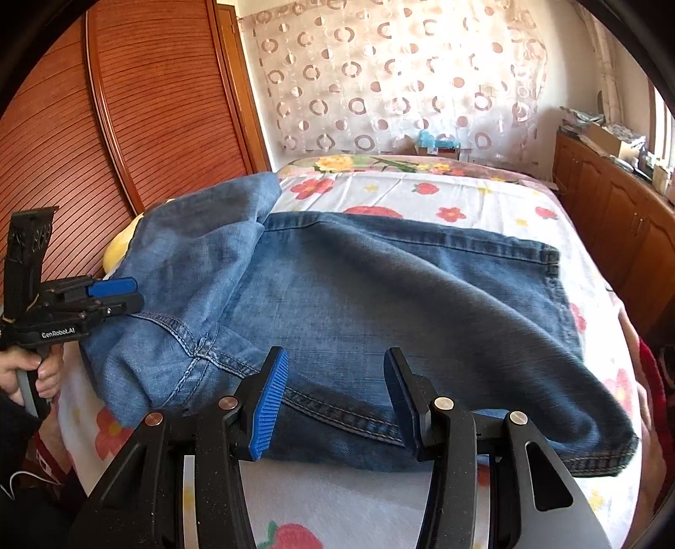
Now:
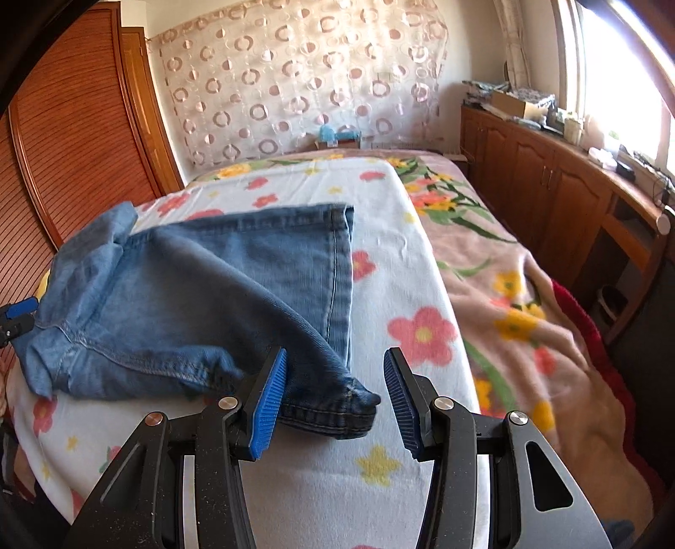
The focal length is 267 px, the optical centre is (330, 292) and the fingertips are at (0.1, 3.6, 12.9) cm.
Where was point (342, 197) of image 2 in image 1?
[532, 232]
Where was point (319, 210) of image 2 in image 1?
[535, 248]
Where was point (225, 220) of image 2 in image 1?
[426, 230]
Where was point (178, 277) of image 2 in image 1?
[371, 287]
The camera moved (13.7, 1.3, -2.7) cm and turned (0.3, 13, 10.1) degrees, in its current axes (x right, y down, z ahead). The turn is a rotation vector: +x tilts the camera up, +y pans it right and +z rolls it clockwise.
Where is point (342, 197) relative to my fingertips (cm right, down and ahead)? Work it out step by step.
Same point in image 1: (532, 232)
Lens distortion: too large to triangulate
Depth ≈ 29.3 cm
Right of the camera ≈ 1.4 cm
Down from the camera ≈ -11.0 cm
From the fingertips = (right, down, depth) - fingertips = (1.4, -11.0, 29.3) - (0.1, 3.6, 12.9) = (1.3, -14.6, 16.4) cm
Between the fingers? no
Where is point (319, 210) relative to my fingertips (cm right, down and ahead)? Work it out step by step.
Same point in image 1: (535, 248)
Lens distortion: too large to triangulate
Depth ≈ 25.6 cm
Right of the camera ≈ -1.2 cm
Down from the camera ≈ -8.2 cm
From the fingertips = (right, down, depth) - fingertips = (-1.2, -8.2, 25.6) - (0.1, 3.6, 12.9) = (-1.3, -11.8, 12.7) cm
Between the fingers? no
